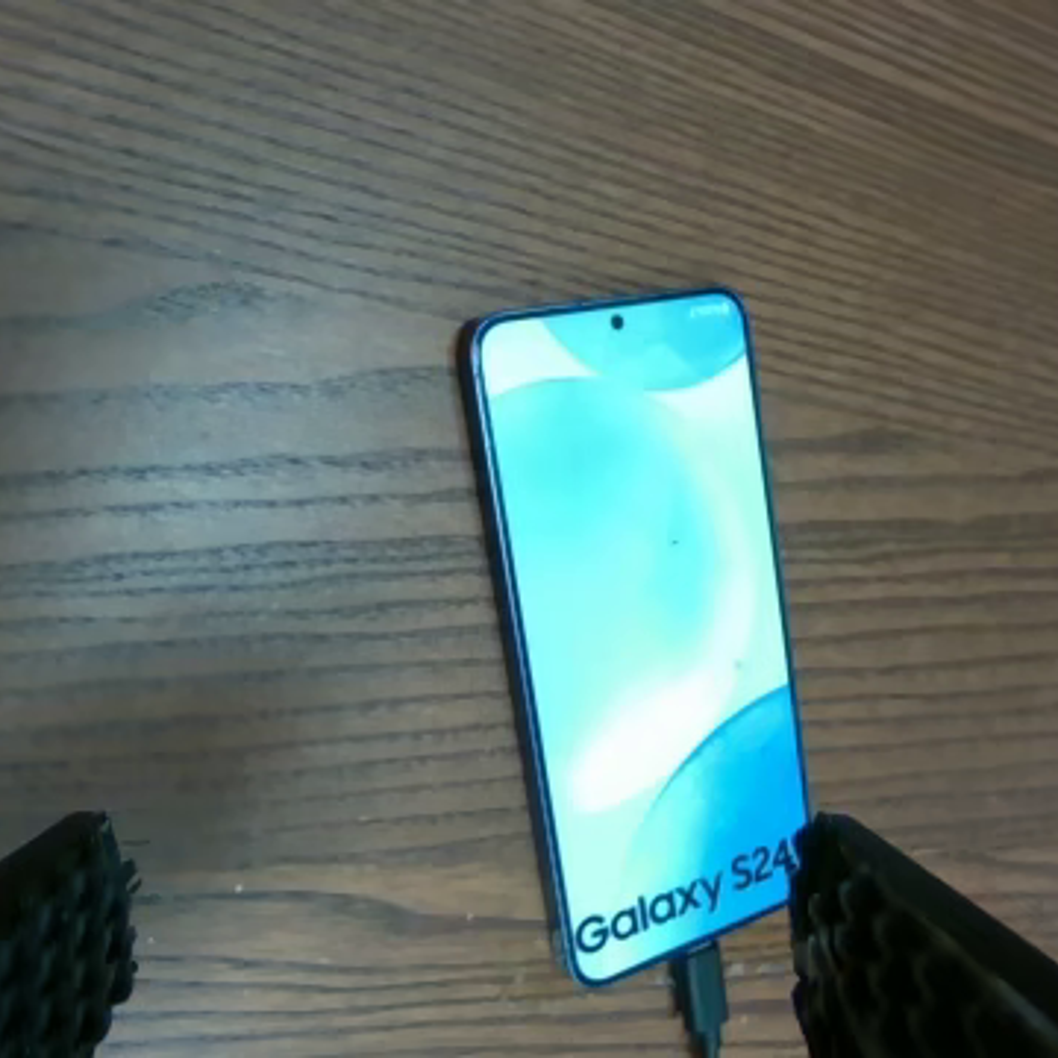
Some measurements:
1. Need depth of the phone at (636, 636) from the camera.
8.9 in.
